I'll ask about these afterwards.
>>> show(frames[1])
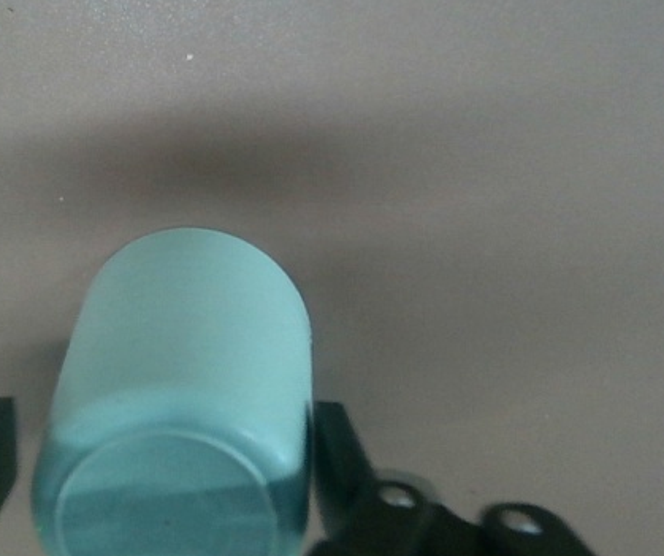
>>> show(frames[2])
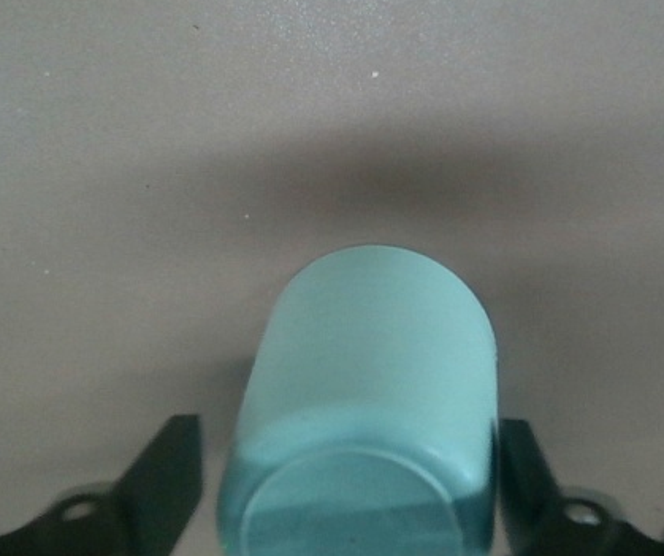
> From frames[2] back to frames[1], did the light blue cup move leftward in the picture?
yes
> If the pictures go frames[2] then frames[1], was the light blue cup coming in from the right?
yes
